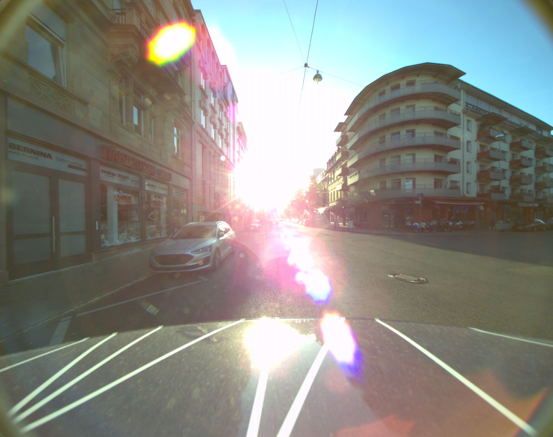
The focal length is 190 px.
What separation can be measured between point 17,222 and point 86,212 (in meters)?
1.78

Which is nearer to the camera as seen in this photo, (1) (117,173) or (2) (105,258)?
(2) (105,258)

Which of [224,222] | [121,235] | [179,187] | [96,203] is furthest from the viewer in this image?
[224,222]

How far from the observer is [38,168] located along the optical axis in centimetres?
540

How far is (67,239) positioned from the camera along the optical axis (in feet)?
19.4

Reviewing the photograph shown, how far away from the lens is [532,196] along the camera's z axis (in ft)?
114

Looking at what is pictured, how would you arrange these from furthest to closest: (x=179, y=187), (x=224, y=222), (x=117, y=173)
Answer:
(x=224, y=222)
(x=179, y=187)
(x=117, y=173)

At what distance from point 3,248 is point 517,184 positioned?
2062 inches

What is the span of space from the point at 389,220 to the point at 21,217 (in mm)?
27891

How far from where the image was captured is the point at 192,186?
14324 millimetres

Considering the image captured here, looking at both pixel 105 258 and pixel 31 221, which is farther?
pixel 105 258

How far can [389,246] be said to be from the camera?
433 inches

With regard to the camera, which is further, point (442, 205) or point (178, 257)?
point (442, 205)

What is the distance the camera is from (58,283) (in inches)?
201

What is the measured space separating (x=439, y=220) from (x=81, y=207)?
31178mm

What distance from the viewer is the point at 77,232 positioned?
6347 mm

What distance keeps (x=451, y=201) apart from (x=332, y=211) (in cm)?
2366

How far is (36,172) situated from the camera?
5145mm

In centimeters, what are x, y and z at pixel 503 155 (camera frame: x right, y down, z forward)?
(3573, -1024, 3072)

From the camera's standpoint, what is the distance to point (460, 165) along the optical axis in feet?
73.6

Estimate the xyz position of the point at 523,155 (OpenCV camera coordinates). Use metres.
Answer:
(41.87, -11.11, 33.06)

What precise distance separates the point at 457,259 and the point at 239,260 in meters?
8.70

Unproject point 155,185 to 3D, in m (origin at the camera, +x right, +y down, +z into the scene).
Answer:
(-6.52, -1.86, 10.40)
